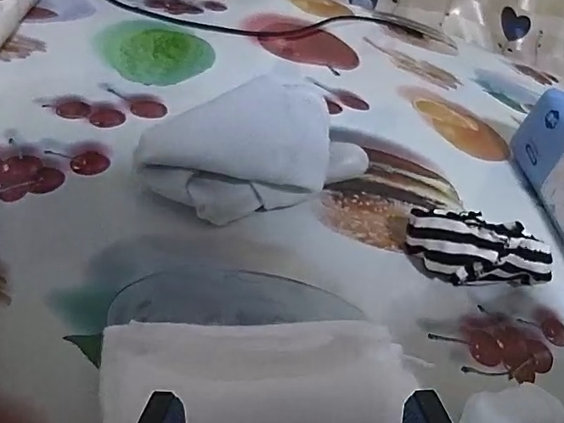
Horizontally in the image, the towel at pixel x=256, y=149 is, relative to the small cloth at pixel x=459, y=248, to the left.
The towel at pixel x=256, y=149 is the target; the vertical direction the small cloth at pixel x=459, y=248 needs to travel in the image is up.
